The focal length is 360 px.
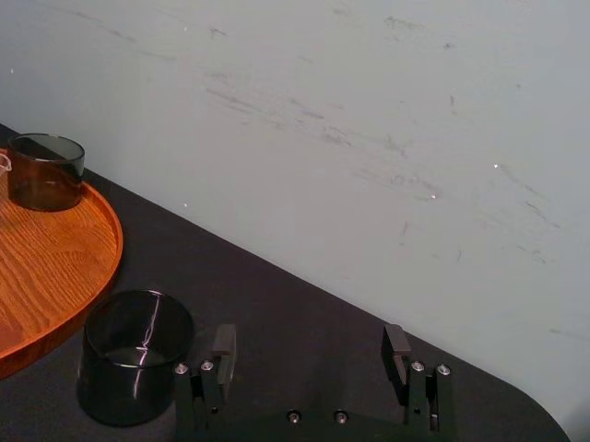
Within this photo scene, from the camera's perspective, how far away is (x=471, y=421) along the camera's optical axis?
1.106 feet

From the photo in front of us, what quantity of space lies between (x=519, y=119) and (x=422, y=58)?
103 millimetres

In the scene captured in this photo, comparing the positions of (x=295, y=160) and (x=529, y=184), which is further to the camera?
(x=295, y=160)

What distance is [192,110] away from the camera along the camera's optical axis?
0.427 m

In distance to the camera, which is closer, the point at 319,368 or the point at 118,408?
the point at 118,408

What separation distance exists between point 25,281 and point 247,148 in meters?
0.247

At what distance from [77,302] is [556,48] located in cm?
44.6

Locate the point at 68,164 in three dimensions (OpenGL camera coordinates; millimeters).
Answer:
(-233, 64, -367)

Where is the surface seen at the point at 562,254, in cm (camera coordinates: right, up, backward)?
(25.9, -2.7, -35.0)

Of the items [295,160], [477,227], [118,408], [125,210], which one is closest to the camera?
[118,408]

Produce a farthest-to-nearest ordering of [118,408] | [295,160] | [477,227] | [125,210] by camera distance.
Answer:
[125,210] > [295,160] > [477,227] > [118,408]

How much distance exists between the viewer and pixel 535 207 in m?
0.344

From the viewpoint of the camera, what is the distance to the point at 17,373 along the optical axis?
0.764 feet

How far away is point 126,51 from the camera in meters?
0.429

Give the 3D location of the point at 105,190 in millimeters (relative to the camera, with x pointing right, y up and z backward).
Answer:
(-249, 48, -469)

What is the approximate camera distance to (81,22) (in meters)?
0.436

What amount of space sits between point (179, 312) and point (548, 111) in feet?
1.147

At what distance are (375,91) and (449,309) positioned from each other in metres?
0.250

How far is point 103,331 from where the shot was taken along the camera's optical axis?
0.793 ft

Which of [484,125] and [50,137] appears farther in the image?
[50,137]

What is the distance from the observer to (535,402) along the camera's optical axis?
0.391m

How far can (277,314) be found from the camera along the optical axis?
0.375 metres

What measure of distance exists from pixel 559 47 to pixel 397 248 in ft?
0.746
